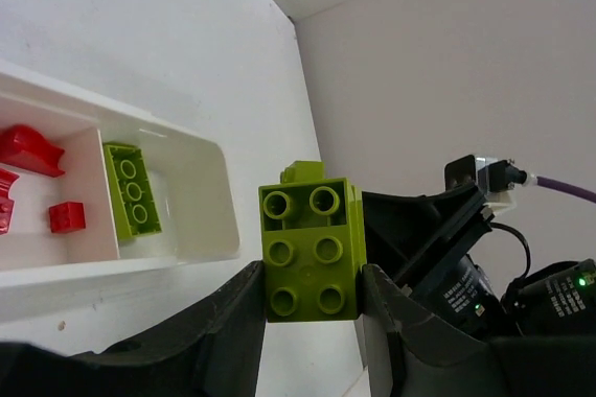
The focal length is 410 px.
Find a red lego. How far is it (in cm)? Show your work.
Pixel: (26, 149)
Edge pixels: (28, 169), (37, 131)
Apparent size = √((37 - 28)² + (169 - 131)²) = 39 px
True size ≈ 2.2 cm
Distance = focal length · true size / apparent size = 410 · 2.2 / 39 = 23.1 cm
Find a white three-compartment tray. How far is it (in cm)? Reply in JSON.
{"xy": [75, 118], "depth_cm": 22.7}
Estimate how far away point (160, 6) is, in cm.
39.8
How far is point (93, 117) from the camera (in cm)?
23.2
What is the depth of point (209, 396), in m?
0.074
